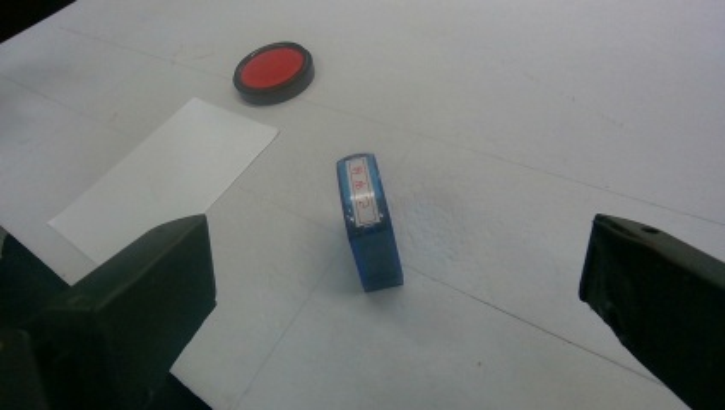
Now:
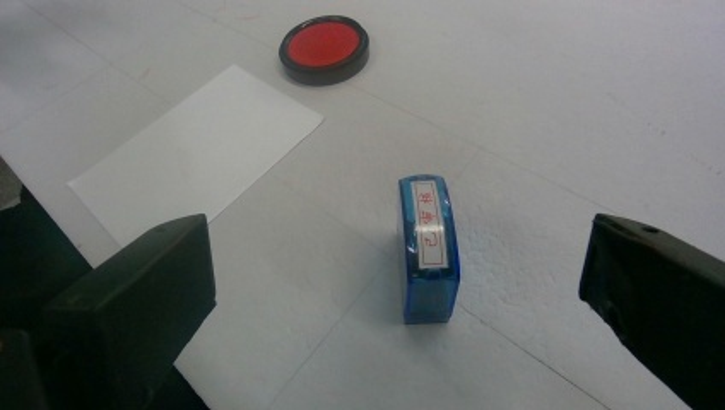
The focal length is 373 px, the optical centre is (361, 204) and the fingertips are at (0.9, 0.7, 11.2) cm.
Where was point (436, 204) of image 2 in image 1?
[367, 173]
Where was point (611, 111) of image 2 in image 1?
[528, 88]
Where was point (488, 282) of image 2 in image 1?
[435, 245]
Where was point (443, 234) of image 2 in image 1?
[374, 196]
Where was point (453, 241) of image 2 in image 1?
[383, 200]
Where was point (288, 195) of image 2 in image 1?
[252, 201]
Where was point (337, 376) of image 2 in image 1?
[309, 347]
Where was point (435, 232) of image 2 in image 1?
[367, 195]
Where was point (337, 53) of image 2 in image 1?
[285, 73]
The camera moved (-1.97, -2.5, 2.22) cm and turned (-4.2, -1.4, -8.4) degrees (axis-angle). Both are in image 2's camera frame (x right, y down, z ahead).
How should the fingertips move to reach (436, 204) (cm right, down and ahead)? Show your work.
In image 1: (367, 173)
Lens distortion: small
Without the rotation = (367, 173) rotated by (4.2, 1.4, 8.4) degrees = (383, 147)
Parallax in y = 147 - 204 = -57 px
Pixels from centre = 147 - 204 = -57 px
Depth = (focal length · move down - pixels from centre · move ahead) / parallax = (373 · (-2.5) - (-57) · 2.22) / (-57) = (-932.5 - (-126.54)) / (-57) = -805.96 / (-57) = 14.1 cm
Right of the camera = (x - centre x) · depth / focal length = (436 - 361) · 14.1 / 373 = 2.8 cm
Down from the camera = (y - centre y) · depth / focal length = (204 - 204) · 14.1 / 373 = 0.0 cm
From the fingertips = (right, down, depth) - fingertips = (2.8, 0.0, 14.1) - (0.9, 0.7, 11.2) = (1.9, -0.7, 2.9) cm
Is that point where the fingertips would close? no
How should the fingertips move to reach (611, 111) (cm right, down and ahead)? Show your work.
In image 1: (528, 88)
Lens distortion: small
Without the rotation = (528, 88) rotated by (4.2, 1.4, 8.4) degrees = (561, 83)
Parallax in x = 561 - 611 = -50 px
Pixels from centre = 561 - 361 = 200 px
Depth = (focal length · move right - pixels from centre · move ahead) / parallax = (373 · (-1.97) - 200 · 2.22) / (-50) = (-734.81 - 444) / (-50) = -1178.81 / (-50) = 23.6 cm
Right of the camera ≈ 16.0 cm
Down from the camera ≈ -5.9 cm
From the fingertips = (right, down, depth) - fingertips = (16.0, -5.9, 23.6) - (0.9, 0.7, 11.2) = (15.1, -6.6, 12.4) cm
Is that point where the fingertips would close? no
